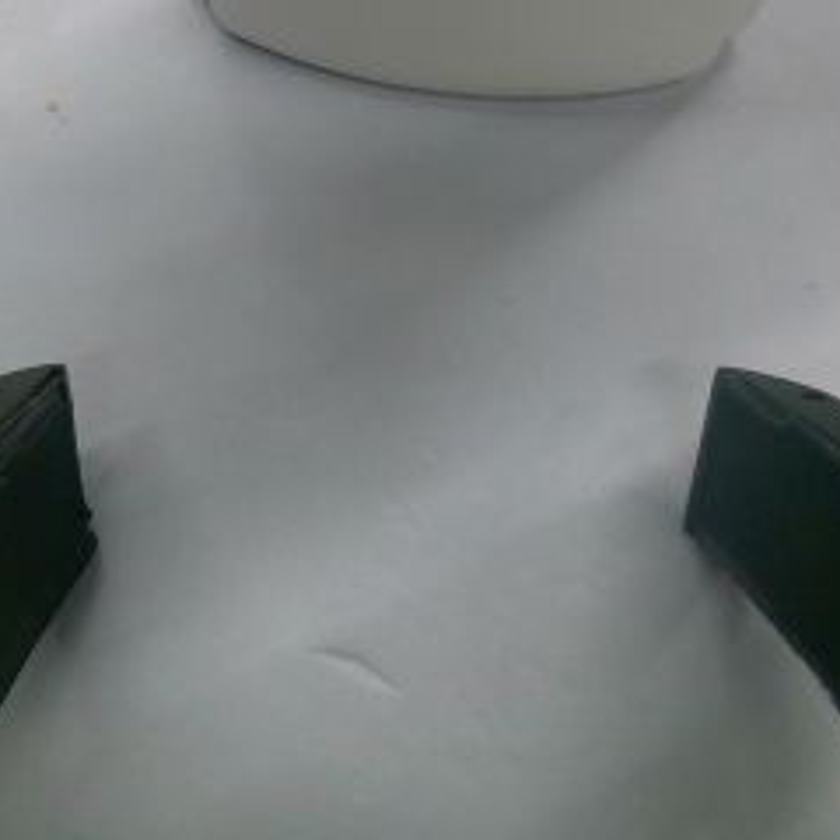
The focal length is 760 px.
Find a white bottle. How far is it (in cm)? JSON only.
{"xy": [484, 47], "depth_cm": 13.0}
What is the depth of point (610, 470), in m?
0.10
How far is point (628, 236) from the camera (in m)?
0.12
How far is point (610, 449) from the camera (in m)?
0.11
